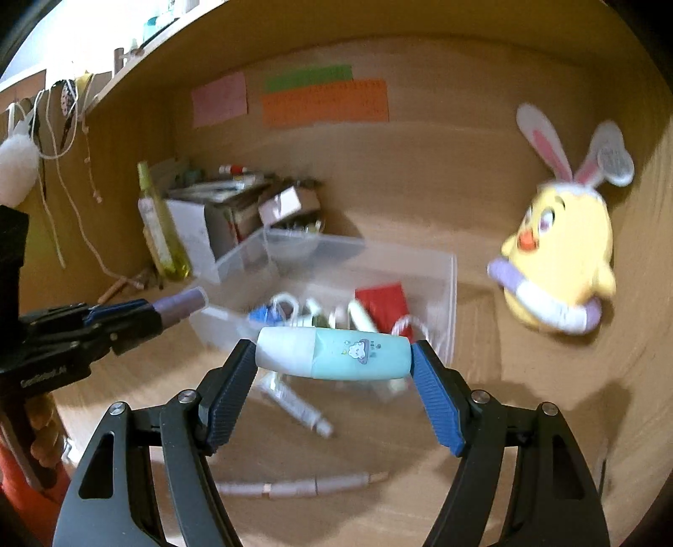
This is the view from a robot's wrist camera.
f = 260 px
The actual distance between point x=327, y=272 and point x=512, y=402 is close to 0.275 meters.
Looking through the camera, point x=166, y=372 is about 0.248 meters away.
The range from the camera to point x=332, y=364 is 0.109 meters.
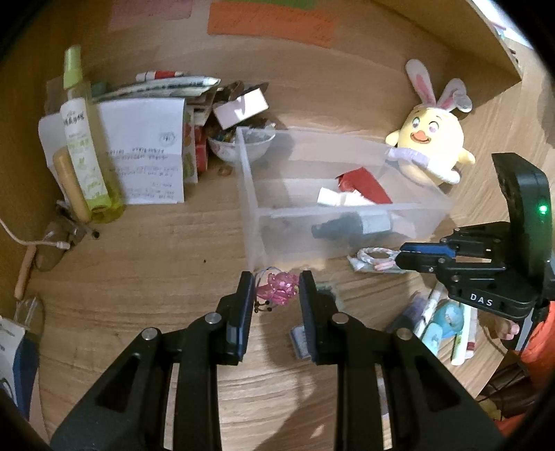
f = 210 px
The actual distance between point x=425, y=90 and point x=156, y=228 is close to 0.548 meters.
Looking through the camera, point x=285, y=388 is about 0.125 meters away.
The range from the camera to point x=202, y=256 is 0.202 meters.
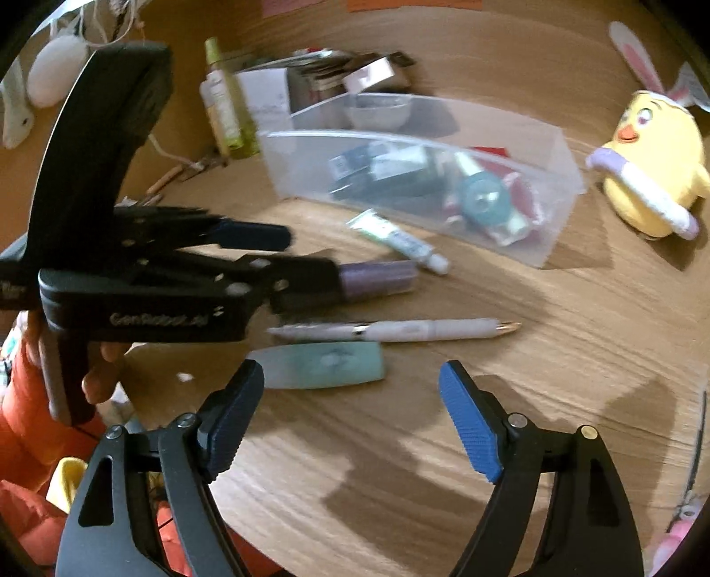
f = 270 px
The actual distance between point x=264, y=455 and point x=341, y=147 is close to 0.205 meters.
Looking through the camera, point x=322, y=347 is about 0.139 meters away.
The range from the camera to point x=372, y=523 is 0.090 meters.
